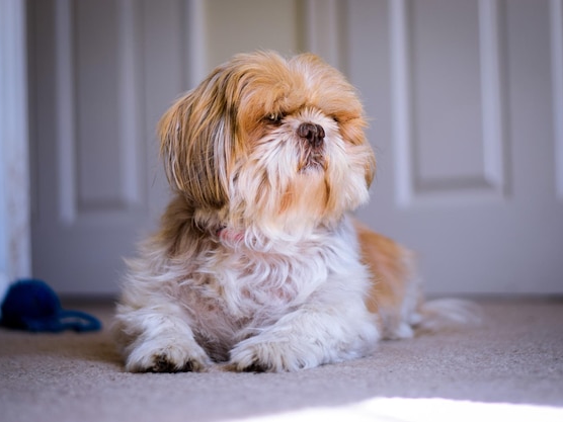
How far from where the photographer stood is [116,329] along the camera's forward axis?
5.55 ft

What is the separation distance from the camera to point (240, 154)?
1.60 metres

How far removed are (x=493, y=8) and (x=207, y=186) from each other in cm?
167

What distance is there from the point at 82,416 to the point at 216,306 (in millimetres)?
652

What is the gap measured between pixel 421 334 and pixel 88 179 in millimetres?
1804

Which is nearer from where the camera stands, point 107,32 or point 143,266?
point 143,266

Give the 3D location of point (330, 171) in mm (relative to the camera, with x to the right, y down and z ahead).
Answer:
(110, -89, 1654)

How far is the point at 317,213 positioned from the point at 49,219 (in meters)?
2.06

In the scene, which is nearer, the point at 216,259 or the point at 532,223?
the point at 216,259

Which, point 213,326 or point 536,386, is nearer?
point 536,386

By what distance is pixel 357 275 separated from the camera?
5.72 ft

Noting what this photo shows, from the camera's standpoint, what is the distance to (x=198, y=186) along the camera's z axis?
1.62 meters

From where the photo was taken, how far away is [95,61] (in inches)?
132

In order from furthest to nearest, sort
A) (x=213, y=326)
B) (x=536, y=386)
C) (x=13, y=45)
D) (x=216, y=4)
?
(x=216, y=4)
(x=13, y=45)
(x=213, y=326)
(x=536, y=386)

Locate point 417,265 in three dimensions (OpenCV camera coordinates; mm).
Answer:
(464, 186, 2505)

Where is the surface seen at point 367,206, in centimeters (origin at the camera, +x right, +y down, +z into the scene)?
(35, -2, 298)

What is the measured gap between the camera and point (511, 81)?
277 cm

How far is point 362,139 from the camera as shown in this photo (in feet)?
5.84

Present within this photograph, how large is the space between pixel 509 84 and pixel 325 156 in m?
1.40

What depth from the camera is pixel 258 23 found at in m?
3.25

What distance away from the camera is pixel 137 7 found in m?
3.29

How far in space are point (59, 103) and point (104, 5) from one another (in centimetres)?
50

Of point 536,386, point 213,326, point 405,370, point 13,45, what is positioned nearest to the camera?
point 536,386
